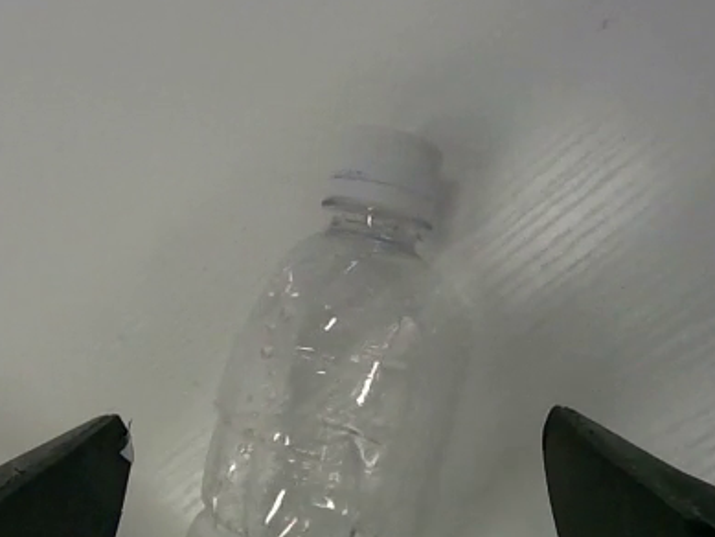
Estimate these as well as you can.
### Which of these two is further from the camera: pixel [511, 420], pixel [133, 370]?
pixel [133, 370]

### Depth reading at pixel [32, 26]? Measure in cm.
29

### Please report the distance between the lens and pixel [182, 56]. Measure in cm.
27

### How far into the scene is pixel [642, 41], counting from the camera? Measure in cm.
23

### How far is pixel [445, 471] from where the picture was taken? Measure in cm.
23

